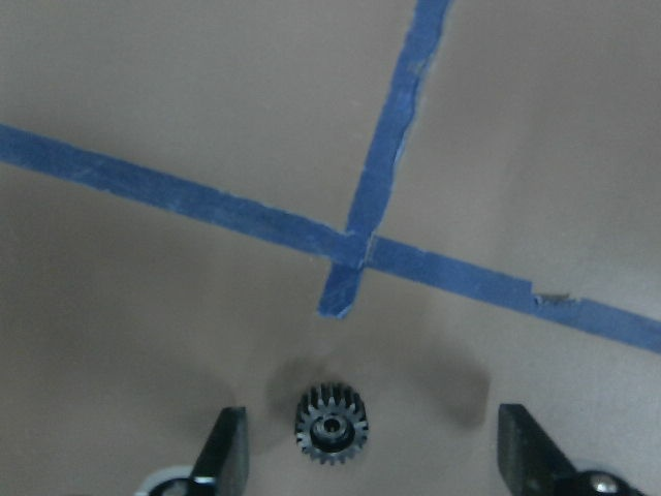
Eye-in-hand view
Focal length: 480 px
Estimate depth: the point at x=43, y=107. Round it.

13 cm

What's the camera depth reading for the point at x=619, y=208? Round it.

14 cm

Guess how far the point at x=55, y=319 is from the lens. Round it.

14 cm

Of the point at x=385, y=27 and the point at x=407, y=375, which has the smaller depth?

the point at x=385, y=27

